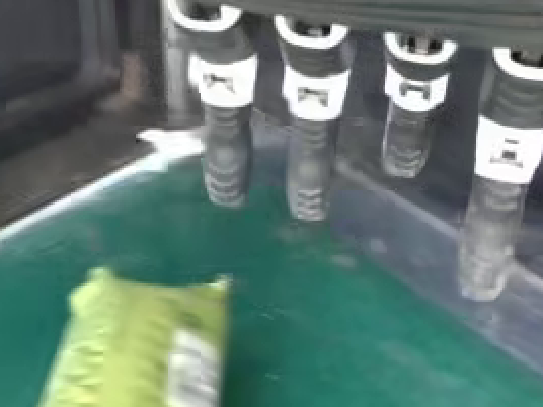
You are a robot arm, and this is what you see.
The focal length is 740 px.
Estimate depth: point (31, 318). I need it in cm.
I'd say 29.4 cm.
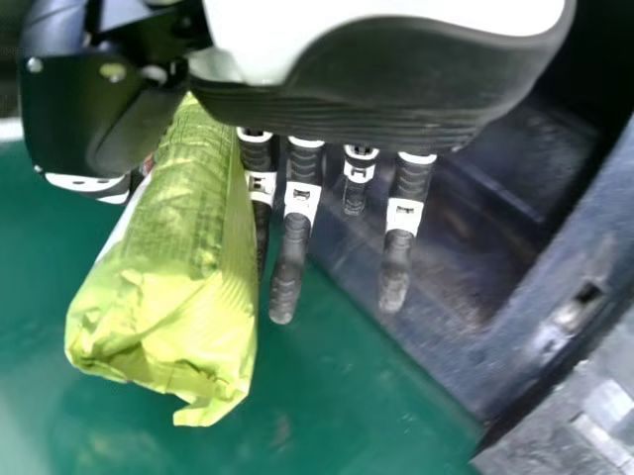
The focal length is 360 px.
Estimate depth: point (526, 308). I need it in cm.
I'd say 14.9 cm.
